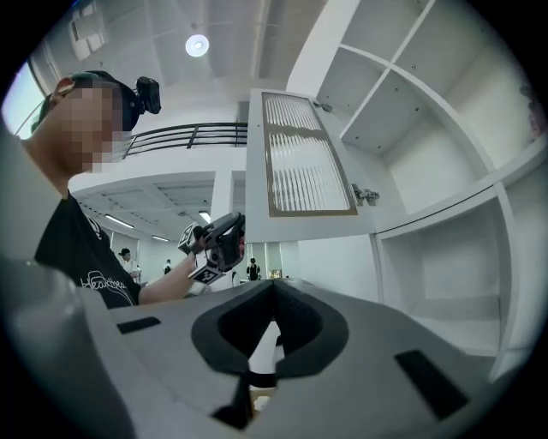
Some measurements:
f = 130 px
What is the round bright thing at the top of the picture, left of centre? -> A ceiling light
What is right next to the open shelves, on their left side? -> A cabinet door with a ribbed glass panel
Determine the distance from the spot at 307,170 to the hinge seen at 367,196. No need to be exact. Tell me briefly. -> Best guess: 18 centimetres.
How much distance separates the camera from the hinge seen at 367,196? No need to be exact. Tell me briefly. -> I'd estimate 29 centimetres.
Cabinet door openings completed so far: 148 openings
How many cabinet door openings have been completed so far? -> 148 openings
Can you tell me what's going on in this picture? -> A fisheye view from a gripper shows a person in a dark T-shirt and headgear beside an open cabinet door and empty white shelves in a bright indoor space.
